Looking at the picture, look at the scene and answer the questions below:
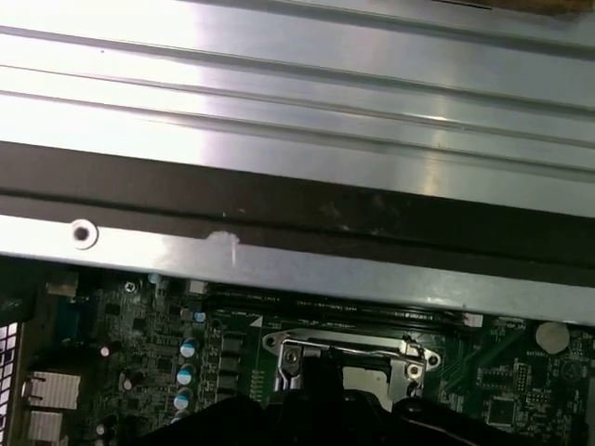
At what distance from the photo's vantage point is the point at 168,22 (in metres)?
0.221

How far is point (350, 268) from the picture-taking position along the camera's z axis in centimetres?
6.2

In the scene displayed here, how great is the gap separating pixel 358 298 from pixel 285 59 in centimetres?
19.8

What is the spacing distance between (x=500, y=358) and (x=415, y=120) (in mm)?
154

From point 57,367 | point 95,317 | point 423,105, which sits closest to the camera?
point 57,367

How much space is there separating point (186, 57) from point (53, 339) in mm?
179

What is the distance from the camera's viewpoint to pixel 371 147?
0.234 meters

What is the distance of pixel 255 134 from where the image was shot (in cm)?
22.9

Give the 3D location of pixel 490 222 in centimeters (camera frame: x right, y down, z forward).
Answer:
(3.3, -0.1, 6.1)

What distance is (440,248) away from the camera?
62 mm

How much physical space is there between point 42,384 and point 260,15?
0.768 feet

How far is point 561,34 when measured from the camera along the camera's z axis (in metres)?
0.226

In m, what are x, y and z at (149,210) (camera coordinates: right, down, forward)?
(-0.024, -0.003, 0.061)

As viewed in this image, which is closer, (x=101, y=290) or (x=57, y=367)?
(x=57, y=367)

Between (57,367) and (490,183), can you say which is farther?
(490,183)

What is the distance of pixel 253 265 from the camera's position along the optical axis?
62 mm

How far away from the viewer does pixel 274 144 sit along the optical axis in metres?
0.231

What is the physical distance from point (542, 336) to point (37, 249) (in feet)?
0.813

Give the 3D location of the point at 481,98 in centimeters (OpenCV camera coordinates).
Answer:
(11.6, -8.1, 22.9)

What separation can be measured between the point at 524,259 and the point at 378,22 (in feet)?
0.689

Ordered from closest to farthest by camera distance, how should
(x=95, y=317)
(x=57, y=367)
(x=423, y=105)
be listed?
(x=57, y=367) → (x=95, y=317) → (x=423, y=105)

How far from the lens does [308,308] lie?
211 millimetres
